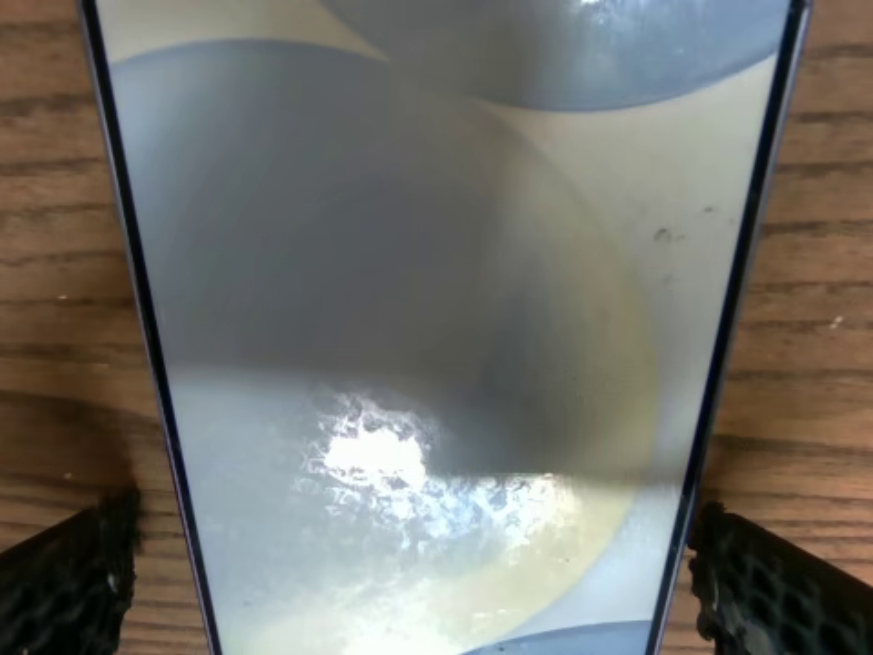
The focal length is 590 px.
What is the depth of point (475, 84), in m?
0.067
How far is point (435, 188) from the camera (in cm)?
7.1
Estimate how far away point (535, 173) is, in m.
0.070
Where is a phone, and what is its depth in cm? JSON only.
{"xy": [444, 182], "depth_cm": 7.1}
